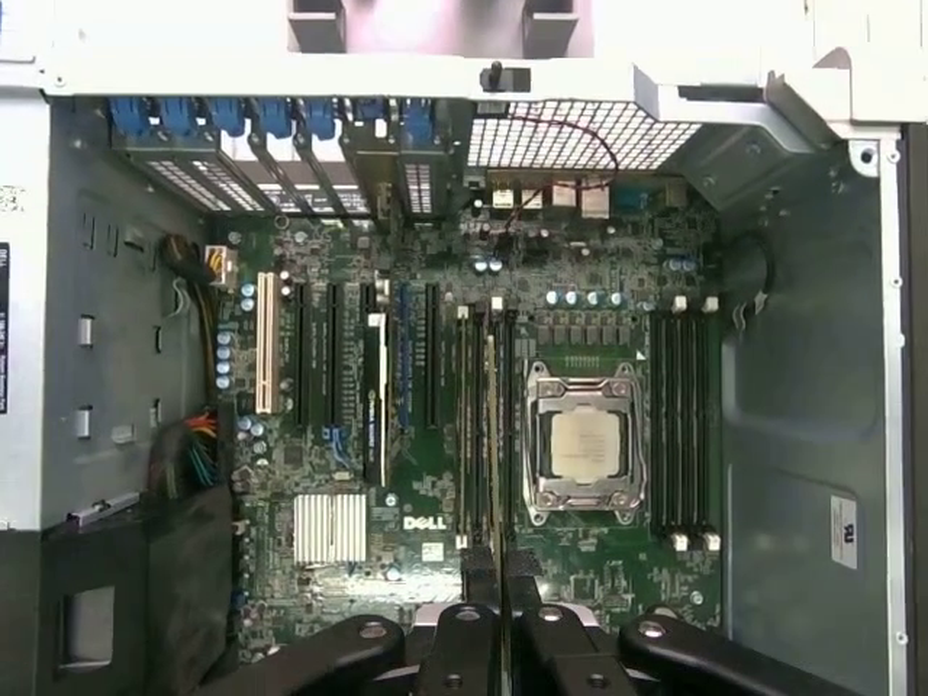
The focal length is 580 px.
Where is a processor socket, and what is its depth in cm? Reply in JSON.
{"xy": [582, 421], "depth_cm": 36.0}
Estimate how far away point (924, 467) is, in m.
0.220
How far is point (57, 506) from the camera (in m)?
0.221
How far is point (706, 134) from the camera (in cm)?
28.0
